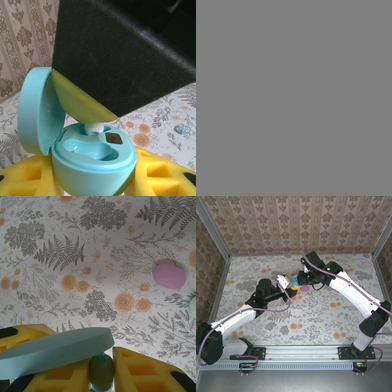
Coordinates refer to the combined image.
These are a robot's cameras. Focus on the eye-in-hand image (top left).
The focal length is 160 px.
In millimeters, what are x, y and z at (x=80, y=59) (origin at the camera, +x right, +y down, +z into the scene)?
(-7, -15, 61)

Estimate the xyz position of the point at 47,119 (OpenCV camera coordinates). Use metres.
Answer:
(-0.025, 0.011, 0.079)

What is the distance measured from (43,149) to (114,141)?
0.113 feet

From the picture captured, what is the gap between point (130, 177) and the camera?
6.3cm

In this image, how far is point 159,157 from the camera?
0.242 feet

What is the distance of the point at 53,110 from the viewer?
8.7 centimetres

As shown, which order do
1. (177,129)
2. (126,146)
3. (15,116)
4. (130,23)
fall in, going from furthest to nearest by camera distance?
(15,116) → (177,129) → (126,146) → (130,23)

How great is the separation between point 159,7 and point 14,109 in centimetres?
52.5

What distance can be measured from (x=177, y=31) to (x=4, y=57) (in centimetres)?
59.1

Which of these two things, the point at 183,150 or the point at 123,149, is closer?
the point at 123,149

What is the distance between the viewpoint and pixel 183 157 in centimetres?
35.9

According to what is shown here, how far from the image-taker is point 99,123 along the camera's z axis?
85mm

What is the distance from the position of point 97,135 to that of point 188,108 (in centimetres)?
48.6

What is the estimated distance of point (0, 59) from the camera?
0.510 metres

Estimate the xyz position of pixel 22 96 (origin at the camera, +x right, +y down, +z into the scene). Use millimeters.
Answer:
(-26, -1, 55)

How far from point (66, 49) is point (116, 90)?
25 millimetres

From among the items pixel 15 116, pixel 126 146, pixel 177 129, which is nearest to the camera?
pixel 126 146

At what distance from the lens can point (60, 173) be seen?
0.061 m

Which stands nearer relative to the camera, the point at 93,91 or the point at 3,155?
the point at 93,91

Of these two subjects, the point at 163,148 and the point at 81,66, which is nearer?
the point at 81,66

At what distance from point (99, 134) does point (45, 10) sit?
26.53 inches

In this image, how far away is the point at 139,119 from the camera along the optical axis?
45.1 centimetres

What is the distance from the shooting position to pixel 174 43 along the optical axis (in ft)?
0.183
